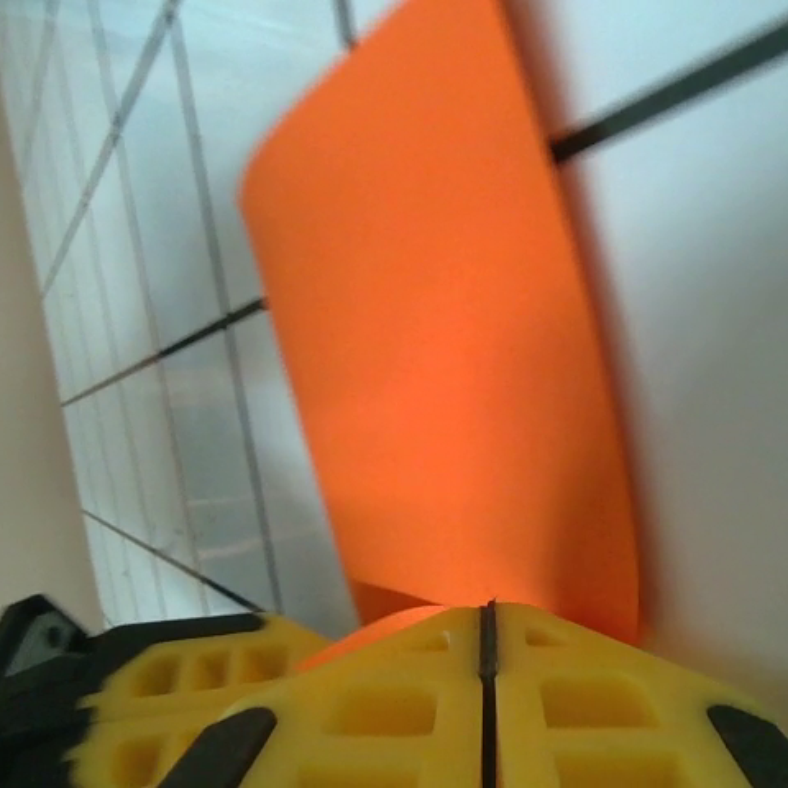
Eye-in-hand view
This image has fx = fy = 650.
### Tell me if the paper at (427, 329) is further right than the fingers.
no

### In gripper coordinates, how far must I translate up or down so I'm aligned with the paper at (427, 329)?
3.1 cm up

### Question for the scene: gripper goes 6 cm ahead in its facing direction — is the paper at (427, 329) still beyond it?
no

